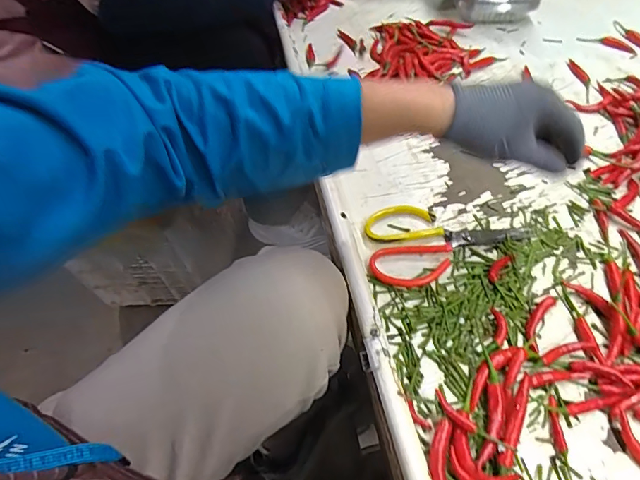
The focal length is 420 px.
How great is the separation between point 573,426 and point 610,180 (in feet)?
0.979

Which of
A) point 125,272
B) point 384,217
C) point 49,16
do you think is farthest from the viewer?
point 125,272

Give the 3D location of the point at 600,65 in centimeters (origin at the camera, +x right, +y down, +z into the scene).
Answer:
(42.5, -26.5, 59.9)

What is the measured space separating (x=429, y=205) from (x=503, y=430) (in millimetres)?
245

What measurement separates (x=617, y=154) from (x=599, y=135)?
43mm

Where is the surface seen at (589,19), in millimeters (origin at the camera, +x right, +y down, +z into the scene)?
(467, -381, 685)

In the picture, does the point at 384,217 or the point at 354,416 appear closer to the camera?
the point at 384,217

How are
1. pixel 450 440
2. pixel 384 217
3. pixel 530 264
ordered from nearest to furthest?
pixel 450 440 < pixel 530 264 < pixel 384 217

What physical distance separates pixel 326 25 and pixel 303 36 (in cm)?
5.0

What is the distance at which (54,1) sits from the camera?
0.640m

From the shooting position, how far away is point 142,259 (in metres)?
1.121

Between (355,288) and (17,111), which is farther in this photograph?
(355,288)

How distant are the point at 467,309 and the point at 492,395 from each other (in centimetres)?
8.3

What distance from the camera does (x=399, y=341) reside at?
0.380 metres

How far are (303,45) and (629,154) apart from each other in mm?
497

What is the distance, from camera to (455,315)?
38.5 centimetres

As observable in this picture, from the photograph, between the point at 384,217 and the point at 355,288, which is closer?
the point at 355,288

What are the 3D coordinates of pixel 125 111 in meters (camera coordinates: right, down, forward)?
(-0.122, -0.081, 0.279)

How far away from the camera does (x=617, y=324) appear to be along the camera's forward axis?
1.168 feet

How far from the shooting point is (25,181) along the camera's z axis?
23.9 centimetres

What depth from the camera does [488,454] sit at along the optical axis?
305mm

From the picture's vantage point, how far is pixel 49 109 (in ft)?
0.821

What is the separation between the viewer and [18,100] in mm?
250
